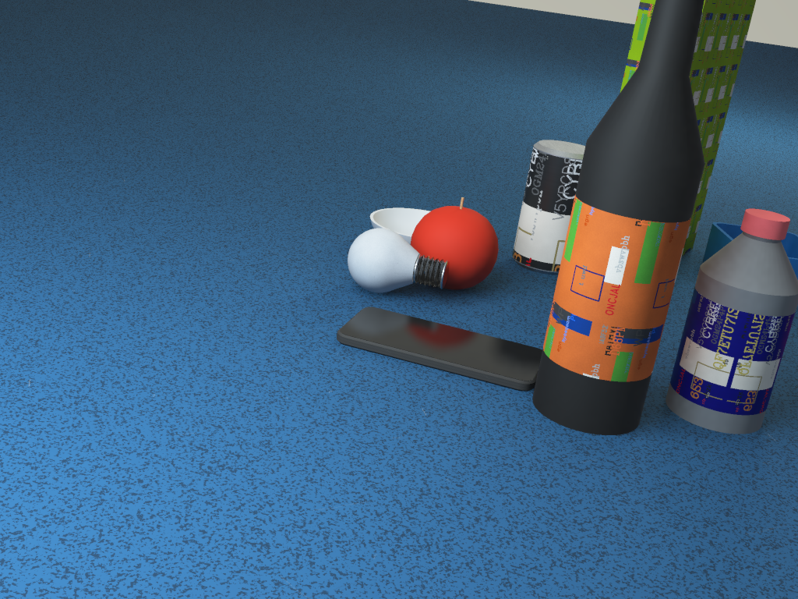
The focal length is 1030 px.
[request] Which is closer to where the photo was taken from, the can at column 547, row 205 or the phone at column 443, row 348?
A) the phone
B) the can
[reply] A)
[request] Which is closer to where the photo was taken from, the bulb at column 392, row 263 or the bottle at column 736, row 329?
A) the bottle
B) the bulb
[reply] A)
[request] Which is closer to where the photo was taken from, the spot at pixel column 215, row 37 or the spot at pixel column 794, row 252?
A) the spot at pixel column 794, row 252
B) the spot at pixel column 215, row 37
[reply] A)
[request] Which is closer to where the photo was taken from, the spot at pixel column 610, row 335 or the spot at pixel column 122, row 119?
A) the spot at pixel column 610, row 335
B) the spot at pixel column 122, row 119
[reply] A)
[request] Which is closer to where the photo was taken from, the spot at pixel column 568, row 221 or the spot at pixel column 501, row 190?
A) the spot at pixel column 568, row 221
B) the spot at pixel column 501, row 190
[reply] A)
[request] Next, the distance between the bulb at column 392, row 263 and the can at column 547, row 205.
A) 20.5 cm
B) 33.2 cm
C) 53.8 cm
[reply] A)
